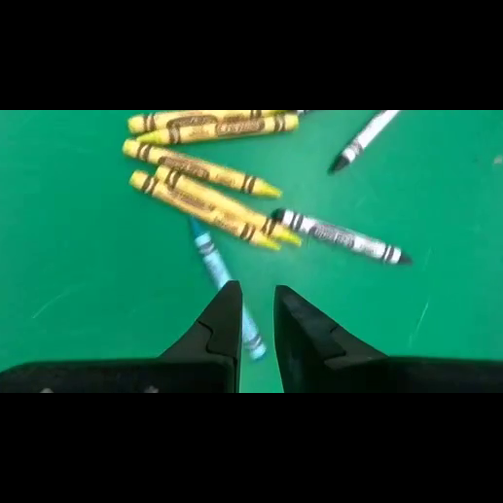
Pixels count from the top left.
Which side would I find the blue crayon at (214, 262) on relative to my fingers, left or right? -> Left
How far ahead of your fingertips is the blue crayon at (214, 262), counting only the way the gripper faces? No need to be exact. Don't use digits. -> Six centimetres
